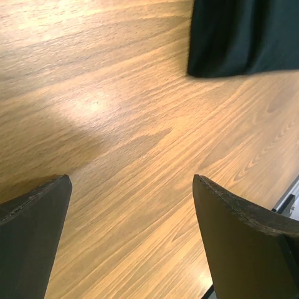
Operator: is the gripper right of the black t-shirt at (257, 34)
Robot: No
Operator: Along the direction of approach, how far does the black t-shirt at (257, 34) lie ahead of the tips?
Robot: Looks like 4.7 inches.
